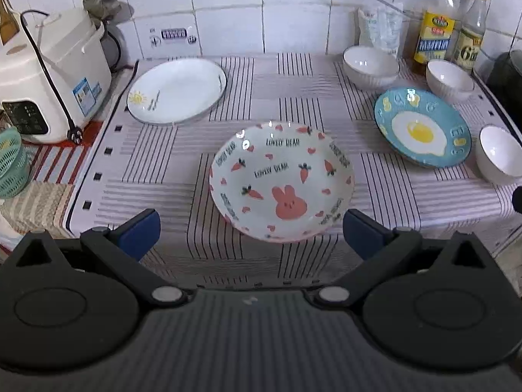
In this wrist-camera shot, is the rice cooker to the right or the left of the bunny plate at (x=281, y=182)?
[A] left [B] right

[A]

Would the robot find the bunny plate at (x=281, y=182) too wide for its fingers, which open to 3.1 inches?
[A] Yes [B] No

[A]

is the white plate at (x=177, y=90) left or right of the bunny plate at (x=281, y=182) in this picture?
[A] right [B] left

[B]

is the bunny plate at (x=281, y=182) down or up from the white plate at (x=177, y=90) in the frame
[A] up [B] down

[B]

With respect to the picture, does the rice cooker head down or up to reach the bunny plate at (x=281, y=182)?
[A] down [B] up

[A]

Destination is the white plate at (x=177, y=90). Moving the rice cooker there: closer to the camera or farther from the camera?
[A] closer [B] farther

[B]

